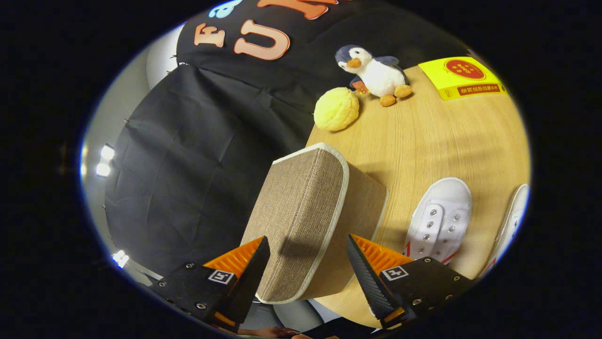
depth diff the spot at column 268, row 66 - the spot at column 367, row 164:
313 mm
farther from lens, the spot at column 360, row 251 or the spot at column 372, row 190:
The spot at column 372, row 190
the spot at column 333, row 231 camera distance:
177 mm
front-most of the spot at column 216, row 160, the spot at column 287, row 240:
The spot at column 287, row 240
